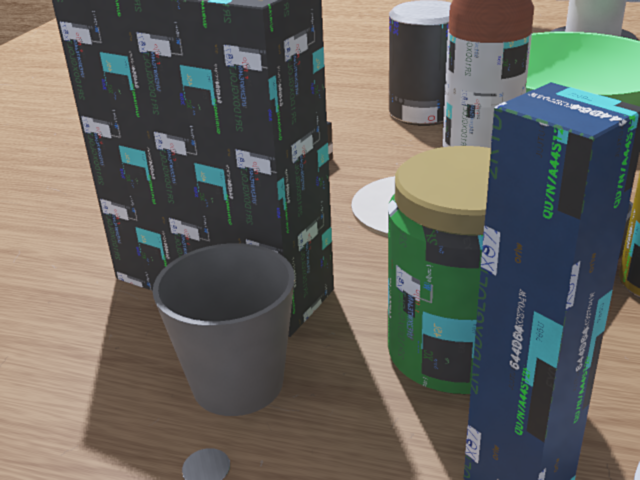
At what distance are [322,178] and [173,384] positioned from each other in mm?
158

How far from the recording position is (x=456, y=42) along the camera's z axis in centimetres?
62.4

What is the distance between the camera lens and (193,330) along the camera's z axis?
1.273ft

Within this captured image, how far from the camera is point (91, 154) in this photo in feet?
1.645

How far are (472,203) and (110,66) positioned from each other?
23.3cm

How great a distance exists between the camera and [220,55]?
40.6cm

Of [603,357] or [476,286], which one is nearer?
[476,286]

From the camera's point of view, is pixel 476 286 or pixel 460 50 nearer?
pixel 476 286

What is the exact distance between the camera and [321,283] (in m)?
0.512

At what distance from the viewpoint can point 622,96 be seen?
2.193 feet

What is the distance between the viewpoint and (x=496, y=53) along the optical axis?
61.0 cm

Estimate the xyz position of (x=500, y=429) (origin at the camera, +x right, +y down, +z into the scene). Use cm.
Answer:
(8.4, 8.8, 34.8)

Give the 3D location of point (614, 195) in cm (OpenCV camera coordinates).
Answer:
(11.0, -1.7, 27.9)

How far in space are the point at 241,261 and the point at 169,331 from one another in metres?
0.066

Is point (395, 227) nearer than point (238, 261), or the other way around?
point (395, 227)

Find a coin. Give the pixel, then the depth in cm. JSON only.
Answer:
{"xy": [206, 465], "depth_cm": 40.0}

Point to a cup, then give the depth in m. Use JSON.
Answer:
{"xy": [230, 349], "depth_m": 0.395}

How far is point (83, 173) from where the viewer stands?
0.712 m

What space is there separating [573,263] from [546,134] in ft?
0.163
